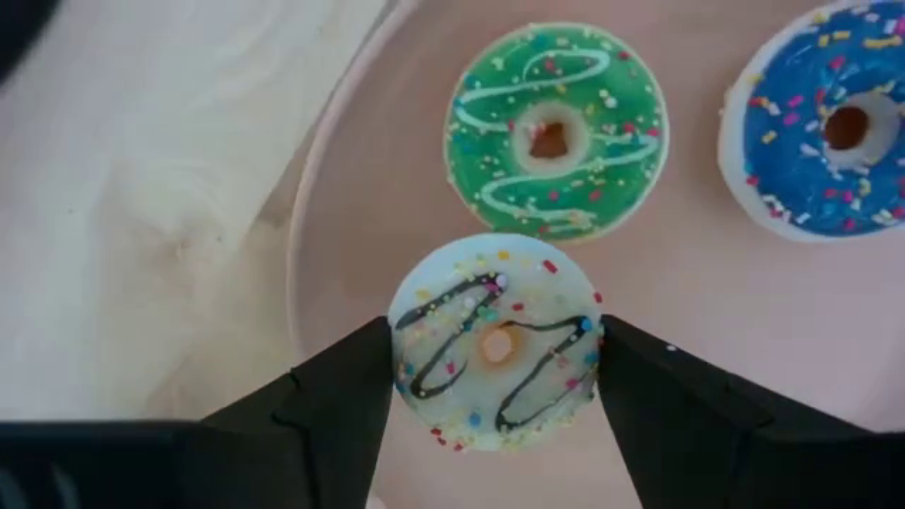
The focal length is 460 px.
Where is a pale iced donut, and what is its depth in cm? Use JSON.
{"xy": [494, 359], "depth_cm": 9.7}
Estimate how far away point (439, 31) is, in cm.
9.2
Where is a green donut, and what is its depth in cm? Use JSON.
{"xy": [556, 127], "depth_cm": 9.7}
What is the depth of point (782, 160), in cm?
9.3
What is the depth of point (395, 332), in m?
0.097
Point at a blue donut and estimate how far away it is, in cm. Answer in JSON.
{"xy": [836, 135], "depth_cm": 9.3}
